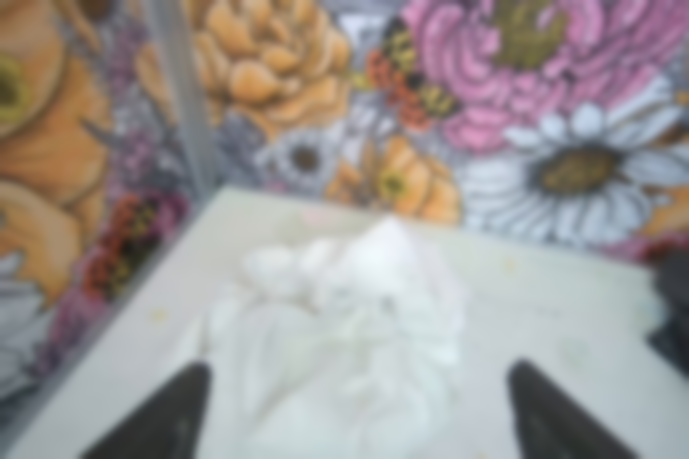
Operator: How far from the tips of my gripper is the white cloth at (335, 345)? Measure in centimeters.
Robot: About 24.3 cm.
